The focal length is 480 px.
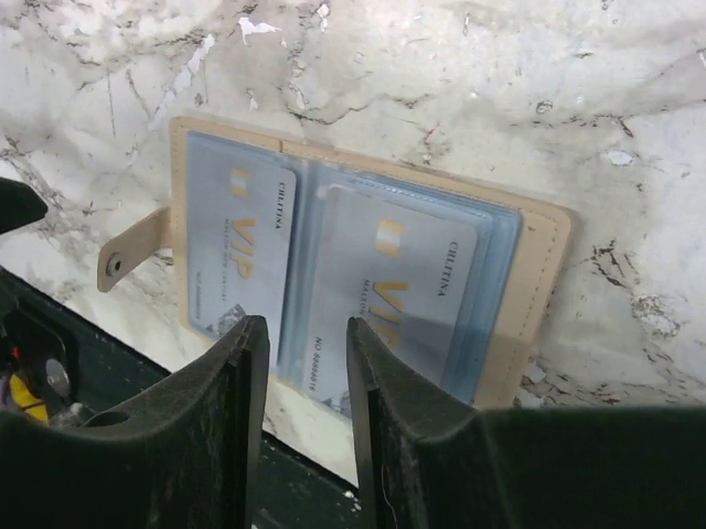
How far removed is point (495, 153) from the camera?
0.142 meters

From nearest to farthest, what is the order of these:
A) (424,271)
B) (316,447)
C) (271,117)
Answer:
(424,271), (271,117), (316,447)

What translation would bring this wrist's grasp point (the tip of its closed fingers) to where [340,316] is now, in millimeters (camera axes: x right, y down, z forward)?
(10, 0, 31)

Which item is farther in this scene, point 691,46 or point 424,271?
point 424,271

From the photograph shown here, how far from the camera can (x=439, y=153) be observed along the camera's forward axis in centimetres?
15.1

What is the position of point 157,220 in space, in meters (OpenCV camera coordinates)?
(-0.092, -0.020, 0.219)

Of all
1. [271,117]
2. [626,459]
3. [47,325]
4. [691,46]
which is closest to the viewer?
[626,459]

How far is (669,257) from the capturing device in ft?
0.414

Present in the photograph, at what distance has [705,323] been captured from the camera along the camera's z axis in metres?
0.126

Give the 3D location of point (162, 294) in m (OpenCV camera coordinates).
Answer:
(-0.100, 0.016, 0.246)

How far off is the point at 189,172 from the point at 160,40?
60 mm

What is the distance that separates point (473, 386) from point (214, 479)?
10.4 centimetres

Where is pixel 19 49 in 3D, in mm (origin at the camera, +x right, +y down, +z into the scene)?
(-193, -125, 263)

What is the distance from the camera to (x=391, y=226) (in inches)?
6.21

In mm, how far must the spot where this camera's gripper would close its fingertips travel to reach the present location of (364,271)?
33

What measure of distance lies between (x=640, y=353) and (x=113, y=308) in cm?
26.2

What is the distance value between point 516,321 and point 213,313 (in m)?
0.133

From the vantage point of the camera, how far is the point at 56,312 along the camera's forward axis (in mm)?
315

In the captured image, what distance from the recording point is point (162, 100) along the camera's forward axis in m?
0.210

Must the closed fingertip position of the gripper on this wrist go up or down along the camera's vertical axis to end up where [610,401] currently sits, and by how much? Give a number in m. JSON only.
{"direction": "down", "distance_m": 0.020}

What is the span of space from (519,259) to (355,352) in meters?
0.060

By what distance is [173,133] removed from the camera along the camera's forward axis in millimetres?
204

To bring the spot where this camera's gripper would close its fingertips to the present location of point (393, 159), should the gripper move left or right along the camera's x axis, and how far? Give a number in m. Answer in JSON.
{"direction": "right", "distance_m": 0.028}

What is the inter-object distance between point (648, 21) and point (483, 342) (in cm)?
9.4

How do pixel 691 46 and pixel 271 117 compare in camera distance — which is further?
pixel 271 117

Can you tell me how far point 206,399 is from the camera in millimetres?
82

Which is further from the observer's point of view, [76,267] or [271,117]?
[76,267]
